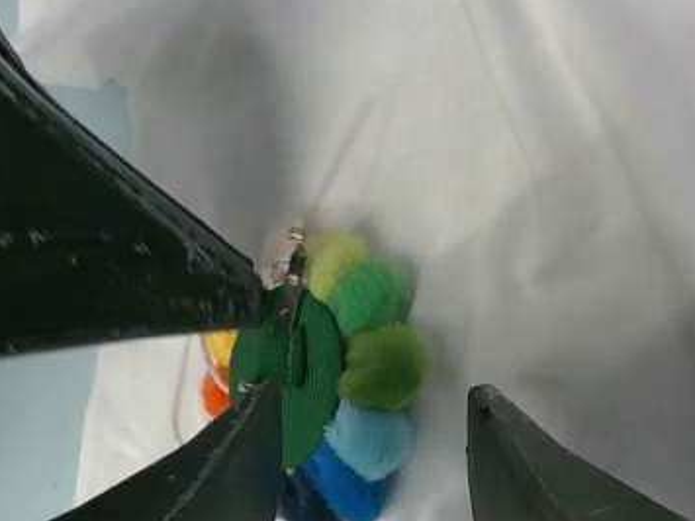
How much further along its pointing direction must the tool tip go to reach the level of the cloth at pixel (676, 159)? Approximately 2.6 centimeters
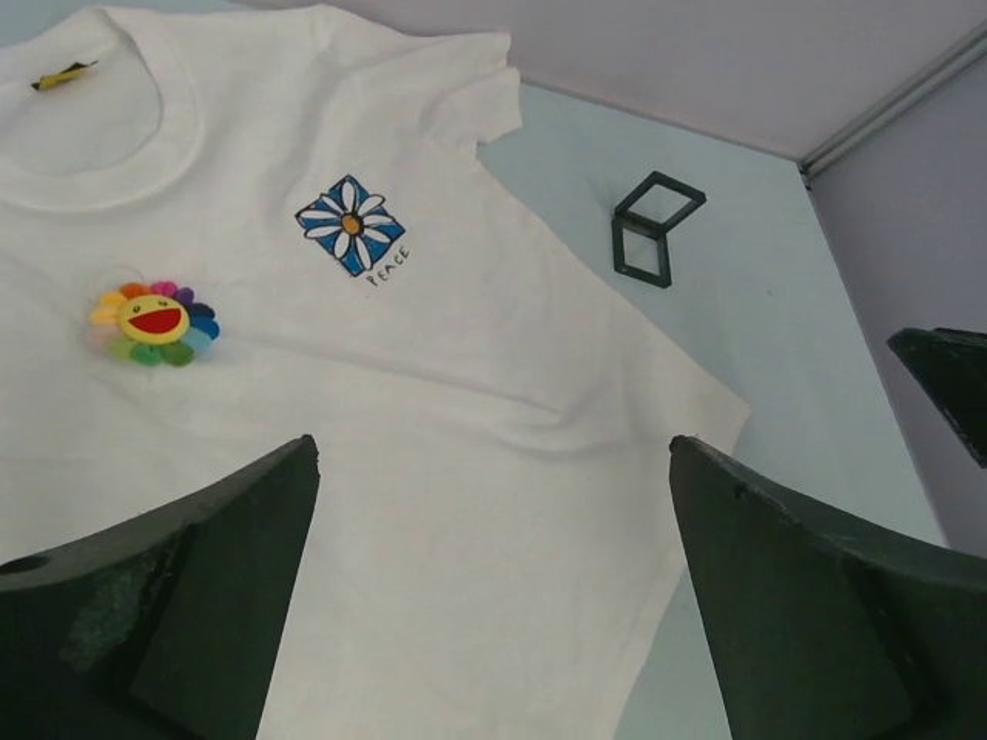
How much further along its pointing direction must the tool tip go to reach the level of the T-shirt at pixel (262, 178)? Approximately 33.8 centimeters
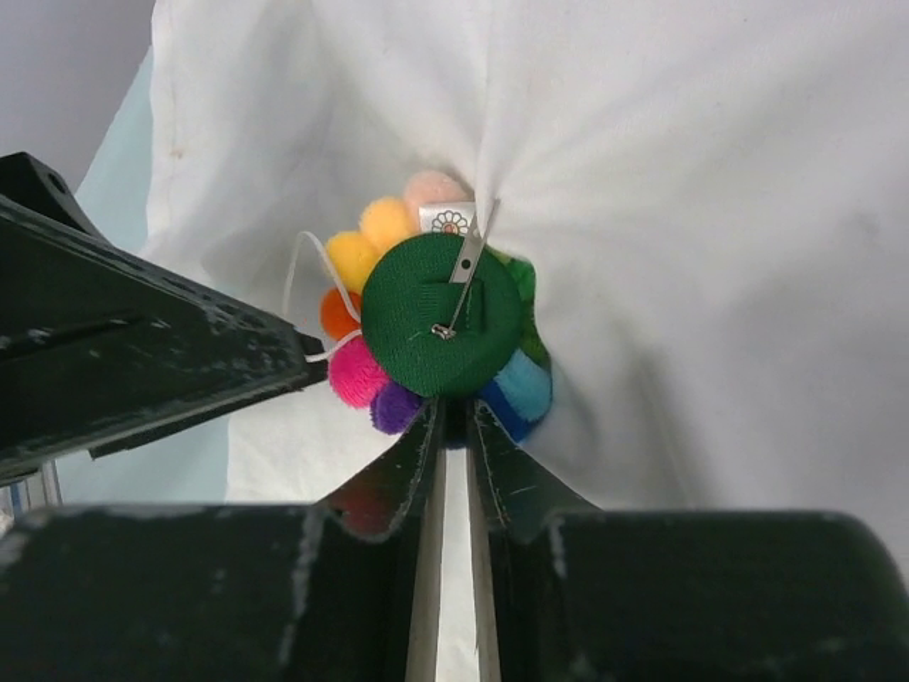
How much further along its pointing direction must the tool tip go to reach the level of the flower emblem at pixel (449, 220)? Approximately 3.4 centimeters
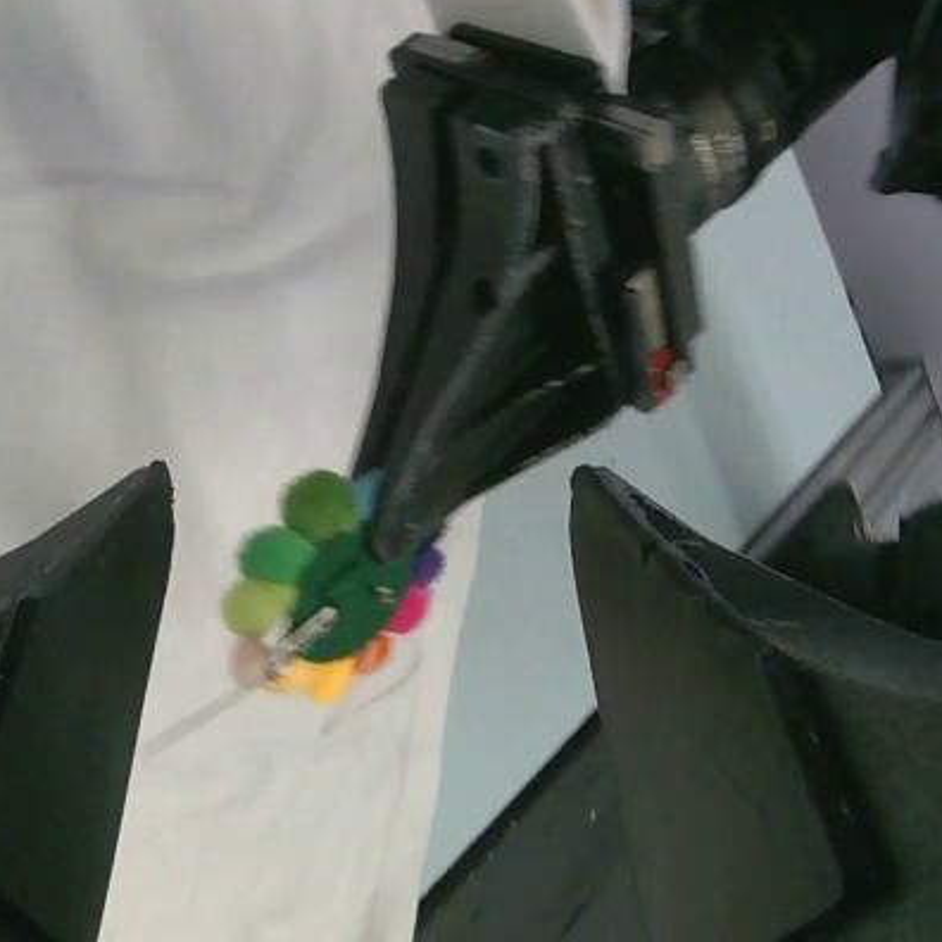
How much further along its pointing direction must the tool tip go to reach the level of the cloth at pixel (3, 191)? Approximately 18.9 centimeters
